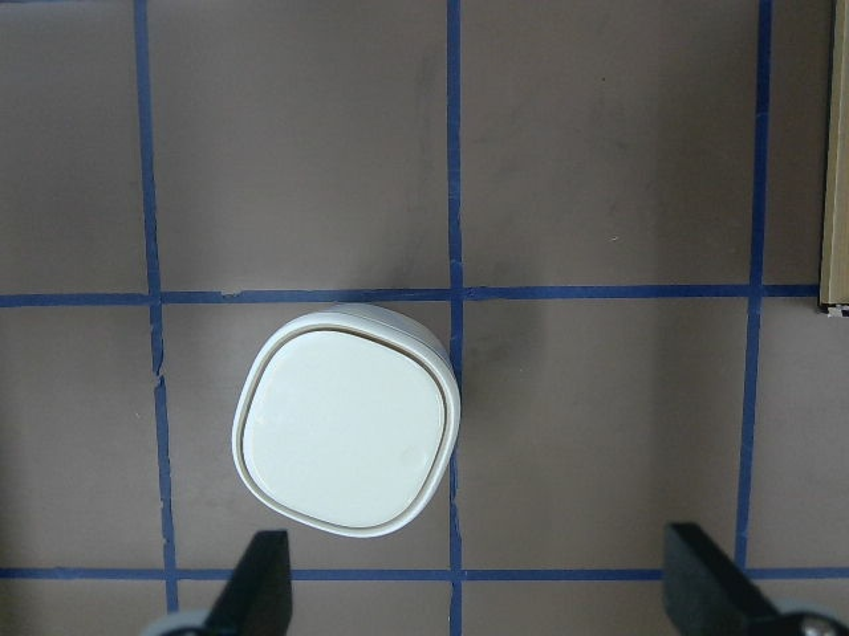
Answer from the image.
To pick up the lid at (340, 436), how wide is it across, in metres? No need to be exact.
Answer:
0.13 metres
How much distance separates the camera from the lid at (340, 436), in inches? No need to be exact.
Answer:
14 inches
